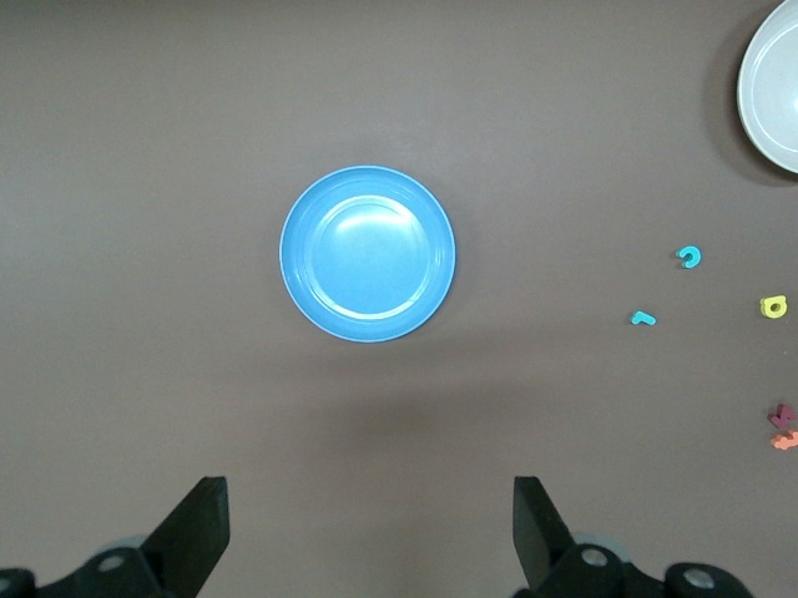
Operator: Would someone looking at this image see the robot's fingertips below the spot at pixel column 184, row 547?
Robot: no
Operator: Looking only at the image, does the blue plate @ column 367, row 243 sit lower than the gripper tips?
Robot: no
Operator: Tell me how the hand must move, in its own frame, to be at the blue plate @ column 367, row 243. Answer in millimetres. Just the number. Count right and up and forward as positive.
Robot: -32, 98, 404
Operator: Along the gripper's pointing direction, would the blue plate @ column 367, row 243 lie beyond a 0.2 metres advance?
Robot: yes
